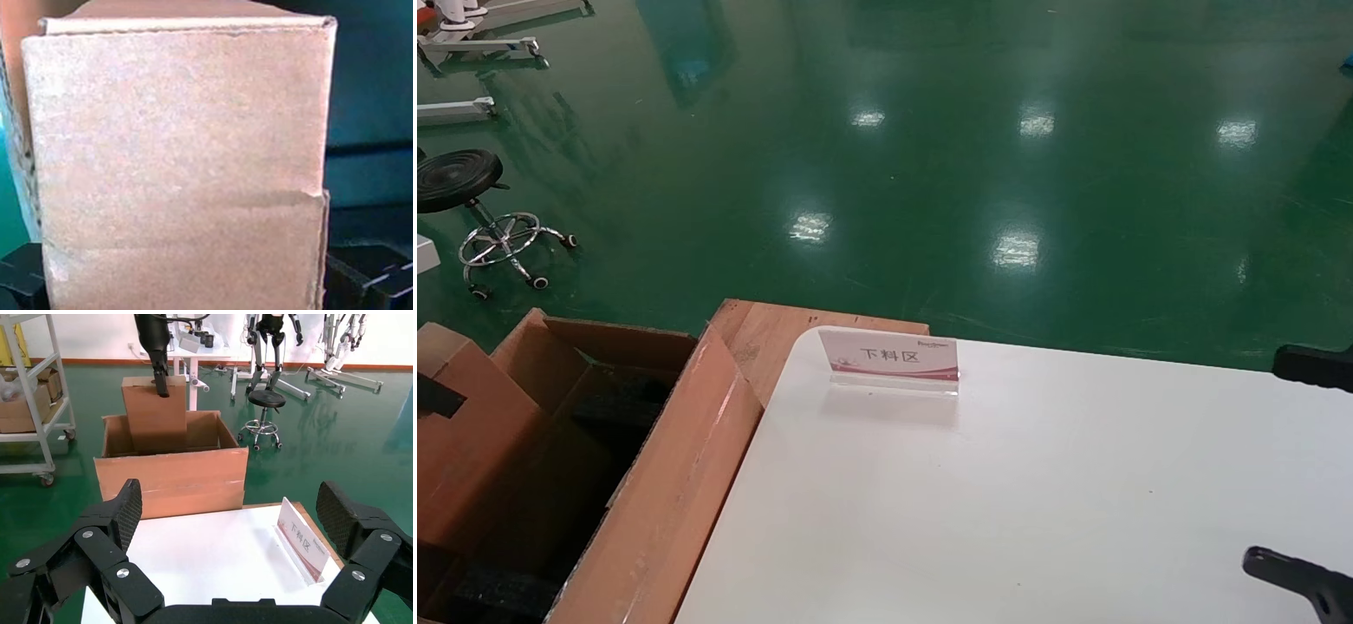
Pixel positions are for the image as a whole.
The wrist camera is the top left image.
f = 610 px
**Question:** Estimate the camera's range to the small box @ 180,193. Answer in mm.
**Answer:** about 118 millimeters

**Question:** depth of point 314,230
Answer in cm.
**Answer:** about 12 centimeters

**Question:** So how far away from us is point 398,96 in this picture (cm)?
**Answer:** about 48 centimeters

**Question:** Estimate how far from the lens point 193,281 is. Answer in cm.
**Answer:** about 12 centimeters

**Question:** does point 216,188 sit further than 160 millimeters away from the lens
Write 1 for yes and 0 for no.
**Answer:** 0

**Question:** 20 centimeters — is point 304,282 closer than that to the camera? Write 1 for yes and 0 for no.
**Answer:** 1

